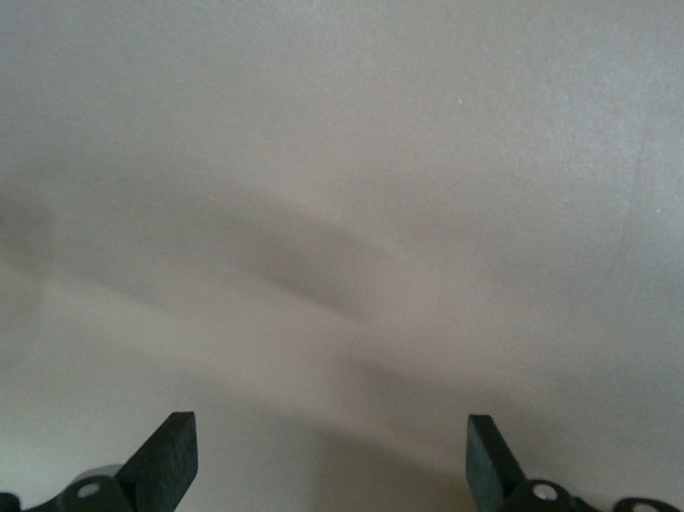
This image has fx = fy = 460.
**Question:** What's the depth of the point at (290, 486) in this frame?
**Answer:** The point at (290, 486) sits about 27.5 centimeters away.

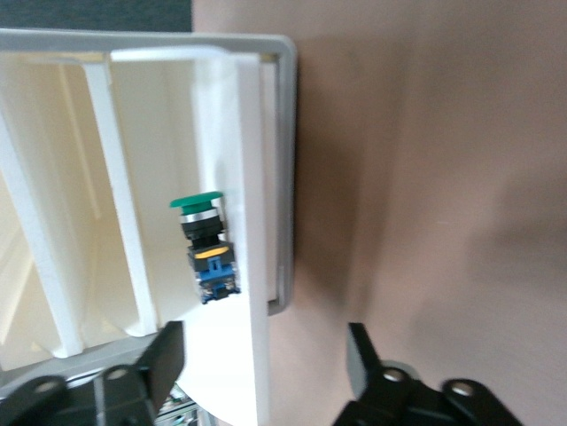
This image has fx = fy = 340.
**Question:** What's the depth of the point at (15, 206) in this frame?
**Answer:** The point at (15, 206) sits about 23.4 centimeters away.

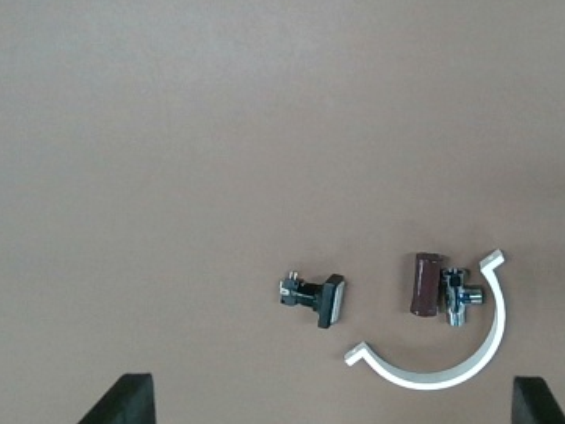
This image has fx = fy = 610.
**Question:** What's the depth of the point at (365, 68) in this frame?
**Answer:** The point at (365, 68) sits about 59.7 centimeters away.

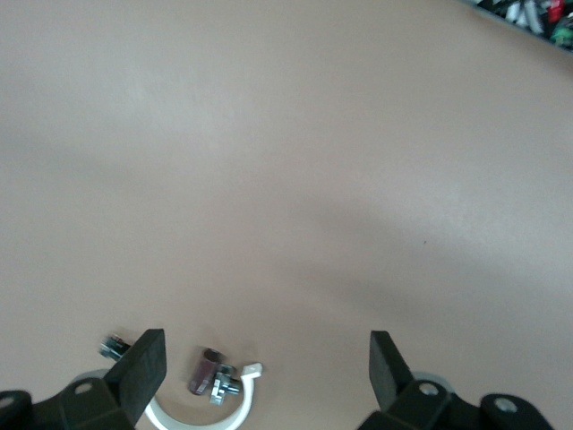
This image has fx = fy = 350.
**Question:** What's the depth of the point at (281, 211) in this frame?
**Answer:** The point at (281, 211) sits about 48.6 centimeters away.

